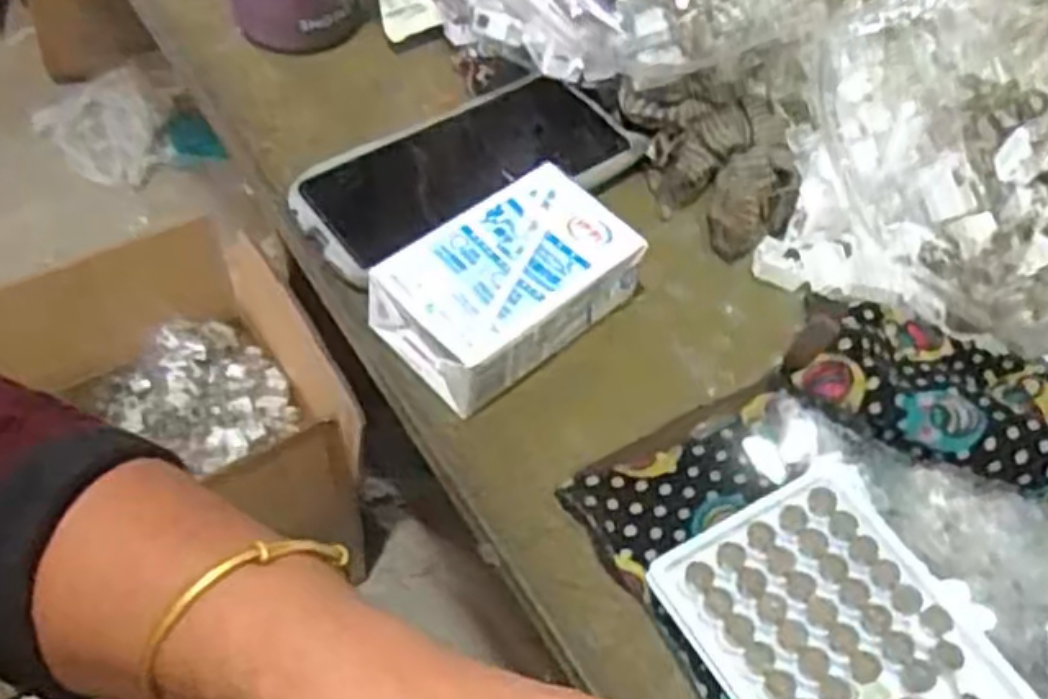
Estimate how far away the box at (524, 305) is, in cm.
45.6
